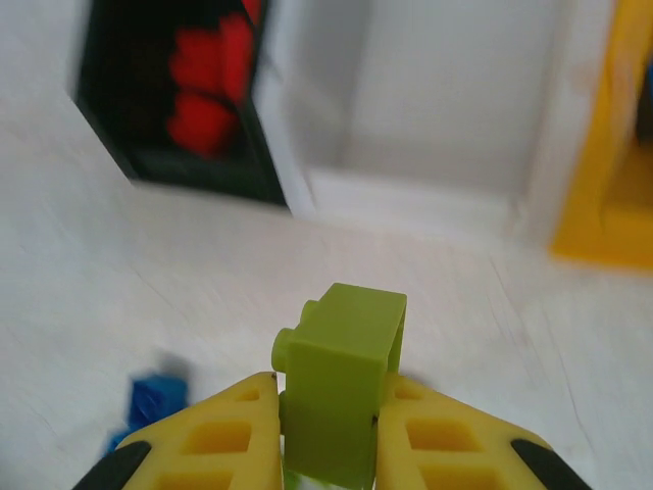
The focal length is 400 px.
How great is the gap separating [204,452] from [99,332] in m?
0.287

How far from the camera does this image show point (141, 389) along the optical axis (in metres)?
0.262

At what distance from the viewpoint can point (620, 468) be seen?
7.00 inches

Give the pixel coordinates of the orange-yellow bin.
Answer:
(612, 153)

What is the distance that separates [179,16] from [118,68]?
0.058 meters

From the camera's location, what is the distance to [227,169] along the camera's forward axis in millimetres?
215

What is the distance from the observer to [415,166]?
21.5 centimetres

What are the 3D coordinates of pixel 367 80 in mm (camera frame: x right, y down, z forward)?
(26, -94, 225)

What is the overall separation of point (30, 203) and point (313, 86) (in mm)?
303

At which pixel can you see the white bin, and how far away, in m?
(439, 102), 0.212 m

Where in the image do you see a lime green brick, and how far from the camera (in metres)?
[342, 373], 0.075 metres

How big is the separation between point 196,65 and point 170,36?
2.3 cm

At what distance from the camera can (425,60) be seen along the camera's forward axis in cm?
21.5

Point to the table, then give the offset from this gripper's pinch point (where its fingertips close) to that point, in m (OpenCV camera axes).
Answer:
(154,265), offset (-0.122, -0.021, 0.196)

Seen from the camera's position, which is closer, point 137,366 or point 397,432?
point 397,432

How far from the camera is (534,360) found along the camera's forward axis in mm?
192

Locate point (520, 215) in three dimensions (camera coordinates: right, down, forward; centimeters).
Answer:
(7.9, -1.2, 15.9)

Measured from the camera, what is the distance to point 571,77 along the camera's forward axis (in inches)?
4.73

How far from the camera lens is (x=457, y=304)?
207 mm

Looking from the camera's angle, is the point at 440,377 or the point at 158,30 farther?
the point at 158,30

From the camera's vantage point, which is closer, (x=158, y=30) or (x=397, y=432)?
(x=397, y=432)
